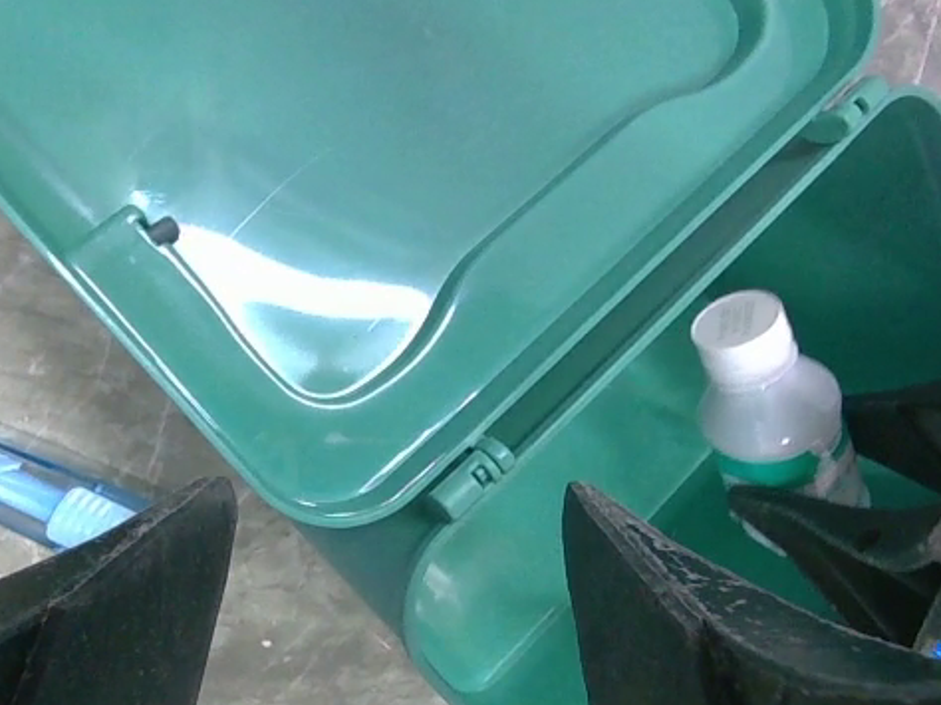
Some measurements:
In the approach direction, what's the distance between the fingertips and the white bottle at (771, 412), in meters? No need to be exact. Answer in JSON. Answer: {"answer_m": 0.08}
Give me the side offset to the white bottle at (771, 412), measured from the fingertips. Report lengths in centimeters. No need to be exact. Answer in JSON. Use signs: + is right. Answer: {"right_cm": 11}
